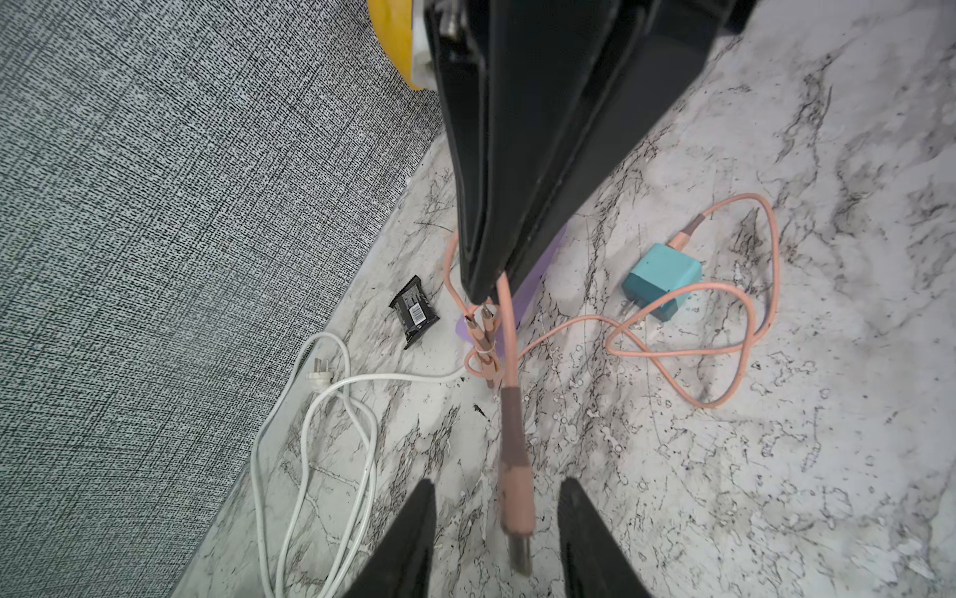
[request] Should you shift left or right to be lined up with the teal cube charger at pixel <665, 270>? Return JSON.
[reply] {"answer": "right"}
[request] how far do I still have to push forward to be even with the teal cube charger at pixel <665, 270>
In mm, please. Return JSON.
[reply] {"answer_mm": 174}
